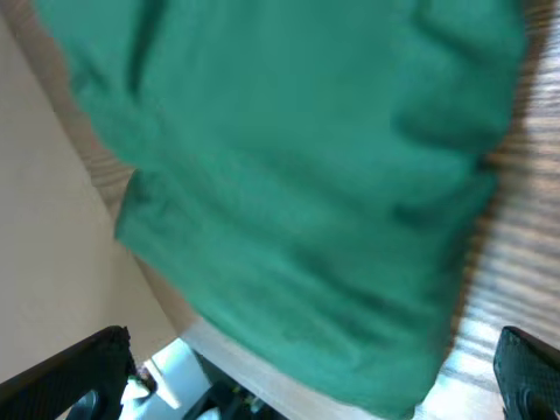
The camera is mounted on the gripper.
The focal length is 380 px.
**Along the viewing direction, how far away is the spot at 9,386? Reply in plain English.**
The camera sees the spot at 9,386 at a depth of 6.8 centimetres.

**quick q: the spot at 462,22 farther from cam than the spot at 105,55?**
No.

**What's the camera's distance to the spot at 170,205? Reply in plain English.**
The range from the camera to the spot at 170,205 is 18.1 centimetres.

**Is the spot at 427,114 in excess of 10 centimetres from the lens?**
No.

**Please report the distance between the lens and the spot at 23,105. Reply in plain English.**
The z-distance from the camera to the spot at 23,105 is 33.8 centimetres.

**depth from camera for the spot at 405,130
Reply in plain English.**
The distance from the camera to the spot at 405,130 comes out to 8.8 centimetres.

